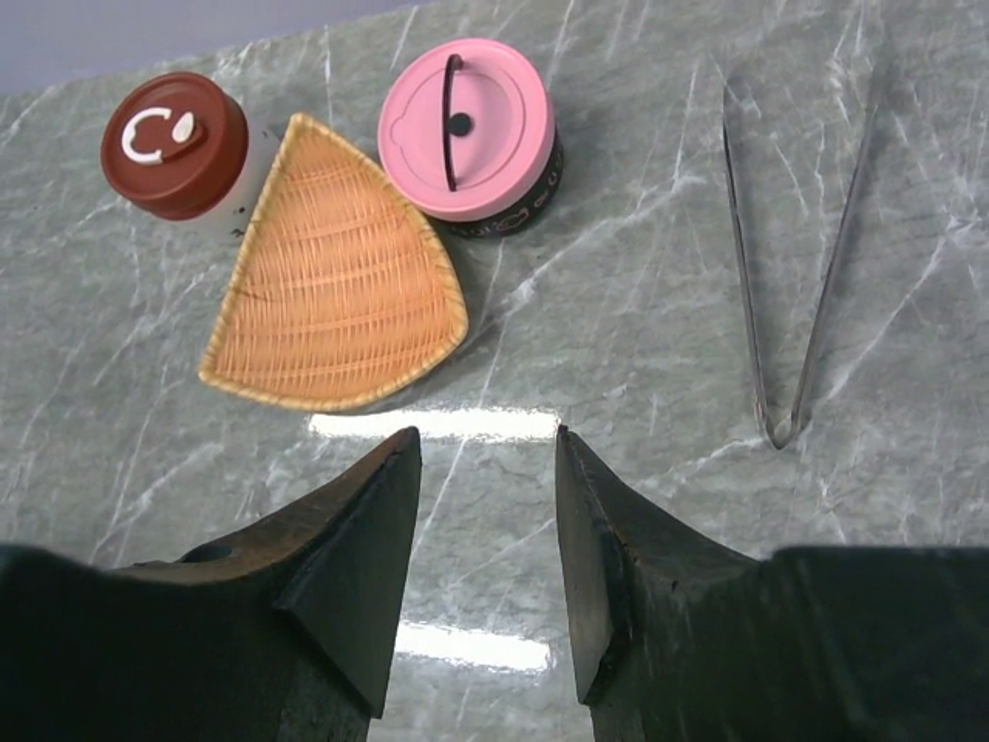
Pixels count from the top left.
distance between the pink lid @ (499, 158) and the woven tray @ (345, 308) = 183mm
the pink lid @ (499, 158) - width = 119mm
the woven tray @ (345, 308) distance to camera = 497mm
